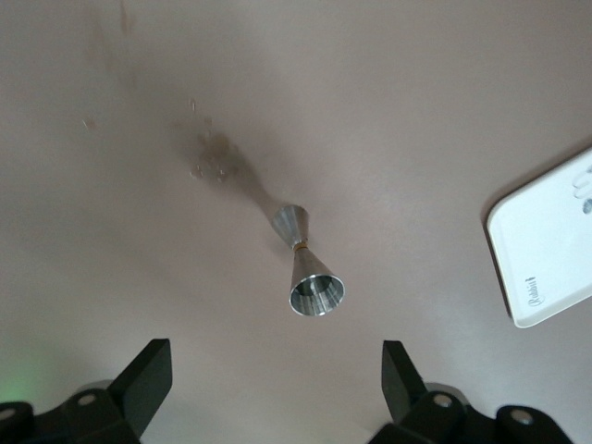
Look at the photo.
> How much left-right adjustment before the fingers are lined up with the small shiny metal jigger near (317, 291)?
right: 2.7 centimeters
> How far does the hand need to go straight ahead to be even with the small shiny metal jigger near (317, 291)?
roughly 15.2 centimeters
